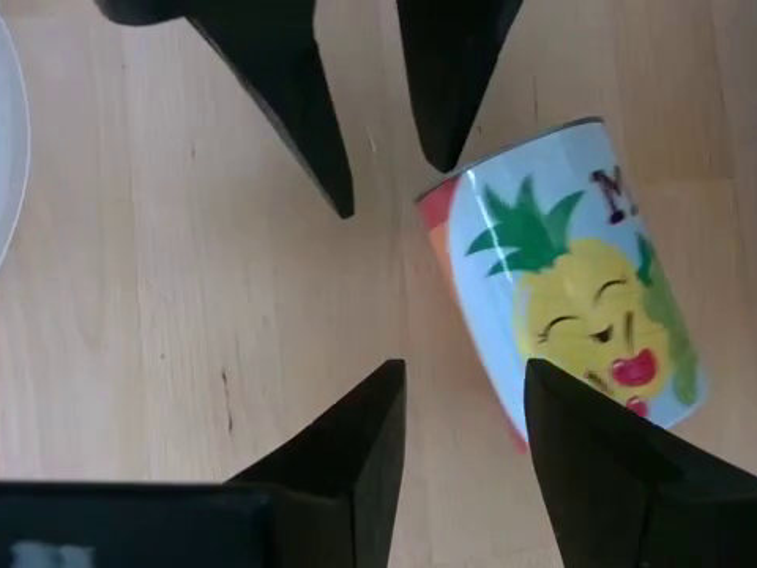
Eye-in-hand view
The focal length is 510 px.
Is the gripper lined up with the pineapple can near (540, 237) to within 20 millimeters? No
How much more must the gripper move forward for its fingers to be level with the pineapple can near (540, 237)? Use mm. Roughly is fine. Digits only. 36
